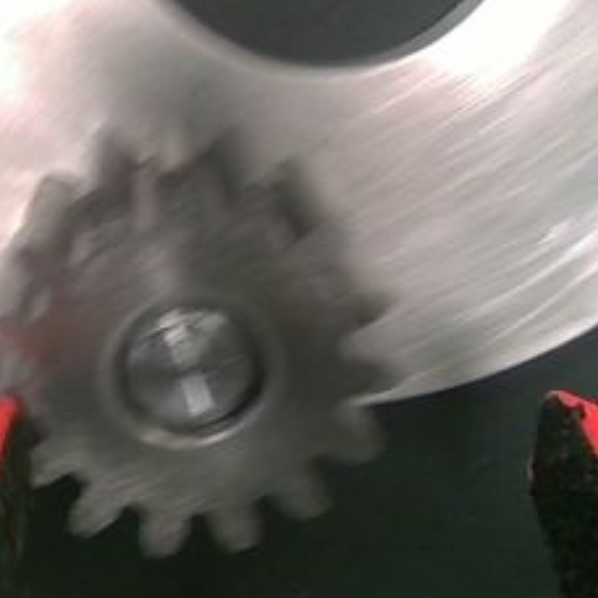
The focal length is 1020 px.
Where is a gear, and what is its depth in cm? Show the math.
Location: (177, 313)
Opposite edges: (73, 182), (279, 505)
Size in pixels = √((279 - 73)² + (505 - 182)²) = 383 px
Real size ≈ 4.0 cm
Depth = focal length × real size / size in pixels = 1020 × 4.0 / 383 = 10.7 cm
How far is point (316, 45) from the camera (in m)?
0.12
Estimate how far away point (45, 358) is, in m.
0.10
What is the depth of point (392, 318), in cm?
12.9
